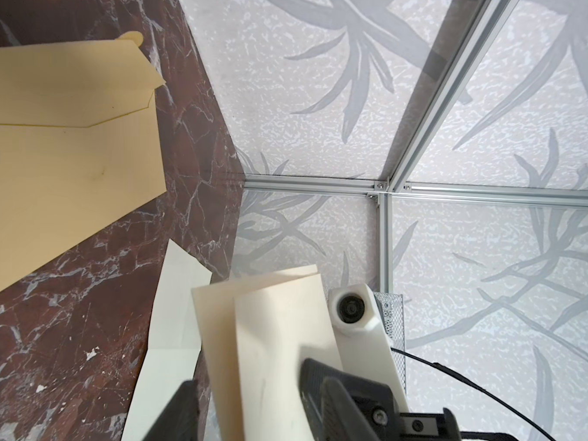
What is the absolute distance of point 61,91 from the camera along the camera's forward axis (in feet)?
0.649

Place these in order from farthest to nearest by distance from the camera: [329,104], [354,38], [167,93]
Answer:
[329,104] > [354,38] > [167,93]

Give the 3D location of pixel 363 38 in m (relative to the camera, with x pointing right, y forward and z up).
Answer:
(0.100, 0.458, 0.253)

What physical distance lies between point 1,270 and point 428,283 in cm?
77.6

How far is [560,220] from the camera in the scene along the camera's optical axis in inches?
30.85

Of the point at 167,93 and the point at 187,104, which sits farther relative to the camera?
the point at 187,104

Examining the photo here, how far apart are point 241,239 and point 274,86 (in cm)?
39.1

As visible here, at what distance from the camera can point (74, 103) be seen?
0.210m

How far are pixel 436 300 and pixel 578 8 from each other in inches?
20.80

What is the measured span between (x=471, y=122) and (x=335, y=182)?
317 millimetres

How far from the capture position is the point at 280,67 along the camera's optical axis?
0.509 metres

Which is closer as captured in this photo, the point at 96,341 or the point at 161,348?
the point at 96,341

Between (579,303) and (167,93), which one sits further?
(579,303)

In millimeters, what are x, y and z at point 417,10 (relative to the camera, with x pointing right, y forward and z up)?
(162, 420, 262)

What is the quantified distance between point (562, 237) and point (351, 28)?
703 mm

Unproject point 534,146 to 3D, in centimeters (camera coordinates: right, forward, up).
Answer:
(47.5, 65.0, 13.8)

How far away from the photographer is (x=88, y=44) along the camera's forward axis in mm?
173

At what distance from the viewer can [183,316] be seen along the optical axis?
424 mm

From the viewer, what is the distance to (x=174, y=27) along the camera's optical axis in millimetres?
359

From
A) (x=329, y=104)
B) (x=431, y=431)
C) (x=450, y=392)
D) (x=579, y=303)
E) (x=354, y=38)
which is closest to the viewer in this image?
(x=431, y=431)

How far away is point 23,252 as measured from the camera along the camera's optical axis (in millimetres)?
174

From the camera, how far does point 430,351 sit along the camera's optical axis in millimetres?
692

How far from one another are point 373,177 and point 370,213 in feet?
0.292
